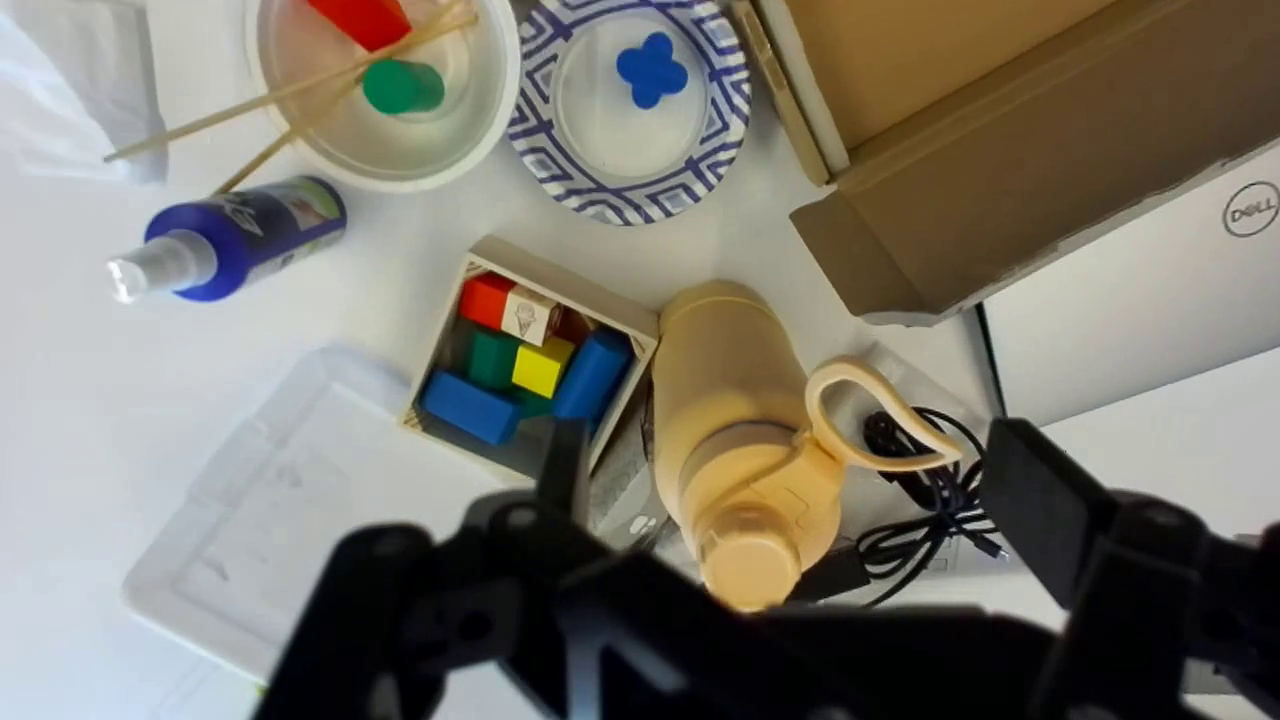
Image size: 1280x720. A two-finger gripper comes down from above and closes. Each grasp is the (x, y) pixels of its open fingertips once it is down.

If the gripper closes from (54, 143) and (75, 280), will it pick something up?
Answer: No

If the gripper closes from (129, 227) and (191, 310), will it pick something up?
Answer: Yes

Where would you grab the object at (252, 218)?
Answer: [[136, 202], [218, 312]]

